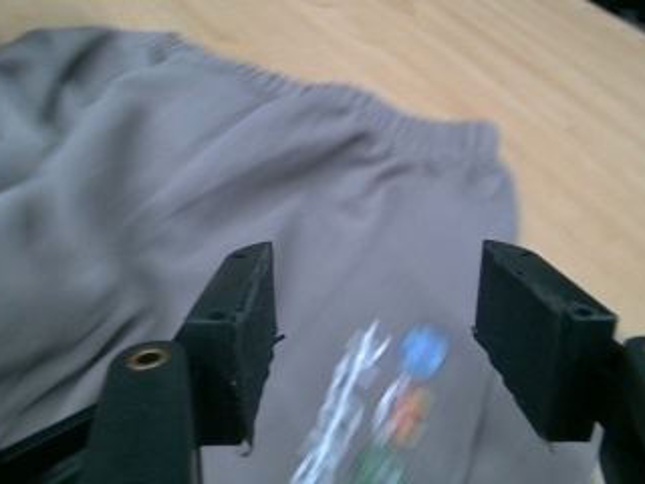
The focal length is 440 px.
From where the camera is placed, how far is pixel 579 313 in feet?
0.23

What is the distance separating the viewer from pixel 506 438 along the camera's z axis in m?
0.18

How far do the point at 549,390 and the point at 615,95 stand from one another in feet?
1.18

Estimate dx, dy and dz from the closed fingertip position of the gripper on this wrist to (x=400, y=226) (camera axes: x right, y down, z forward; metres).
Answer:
(0.031, -0.015, 0.138)

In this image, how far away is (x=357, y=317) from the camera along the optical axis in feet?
0.71

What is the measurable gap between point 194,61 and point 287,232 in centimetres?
16.9

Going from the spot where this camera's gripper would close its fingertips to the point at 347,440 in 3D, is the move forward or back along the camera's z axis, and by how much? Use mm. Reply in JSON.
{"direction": "forward", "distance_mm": 70}

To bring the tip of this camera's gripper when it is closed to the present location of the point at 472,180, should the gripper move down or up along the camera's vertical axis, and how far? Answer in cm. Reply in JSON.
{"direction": "up", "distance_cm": 4.5}

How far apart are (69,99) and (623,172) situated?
0.38m

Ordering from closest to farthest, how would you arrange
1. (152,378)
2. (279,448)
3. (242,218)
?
(152,378) < (279,448) < (242,218)

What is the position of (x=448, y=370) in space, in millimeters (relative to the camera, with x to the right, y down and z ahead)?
(59, 60, 202)

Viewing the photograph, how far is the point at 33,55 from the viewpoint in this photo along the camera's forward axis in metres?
0.32

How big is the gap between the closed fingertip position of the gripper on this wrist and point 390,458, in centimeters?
10.7

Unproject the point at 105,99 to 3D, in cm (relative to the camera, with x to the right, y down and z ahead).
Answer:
(-13.8, -9.1, 28.3)

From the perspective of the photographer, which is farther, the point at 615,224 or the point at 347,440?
the point at 615,224

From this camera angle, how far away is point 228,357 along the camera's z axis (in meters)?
0.07

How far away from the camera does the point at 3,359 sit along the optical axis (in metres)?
0.19

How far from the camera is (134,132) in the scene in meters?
0.27

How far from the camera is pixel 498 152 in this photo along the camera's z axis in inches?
11.44

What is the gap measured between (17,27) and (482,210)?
367mm

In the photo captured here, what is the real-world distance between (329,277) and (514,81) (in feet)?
0.77

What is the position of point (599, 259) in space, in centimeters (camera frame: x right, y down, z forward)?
(16.0, 1.0, 24.5)

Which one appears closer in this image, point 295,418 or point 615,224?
point 295,418

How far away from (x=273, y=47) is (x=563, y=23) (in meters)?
0.28

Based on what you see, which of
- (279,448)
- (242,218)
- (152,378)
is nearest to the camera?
(152,378)

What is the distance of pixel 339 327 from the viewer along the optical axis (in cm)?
21.2

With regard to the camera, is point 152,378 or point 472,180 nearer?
point 152,378
